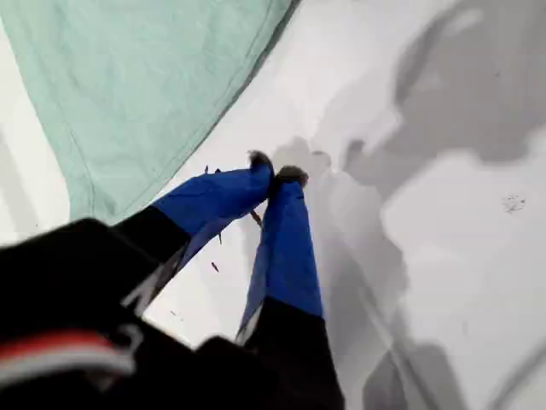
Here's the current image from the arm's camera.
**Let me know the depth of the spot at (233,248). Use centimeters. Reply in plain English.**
About 22.0 centimeters from the camera.

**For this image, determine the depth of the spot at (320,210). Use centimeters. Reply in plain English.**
About 19.1 centimeters from the camera.

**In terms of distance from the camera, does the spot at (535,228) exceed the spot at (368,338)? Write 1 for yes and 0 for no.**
0

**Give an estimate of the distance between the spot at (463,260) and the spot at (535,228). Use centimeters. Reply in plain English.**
Roughly 2.6 centimeters in a straight line.

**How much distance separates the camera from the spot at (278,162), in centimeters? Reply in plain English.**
About 20.1 centimeters from the camera.

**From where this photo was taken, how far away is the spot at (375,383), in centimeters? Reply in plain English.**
Depth: 18.4 centimeters.

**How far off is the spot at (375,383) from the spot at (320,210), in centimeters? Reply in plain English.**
approx 8.0 centimeters

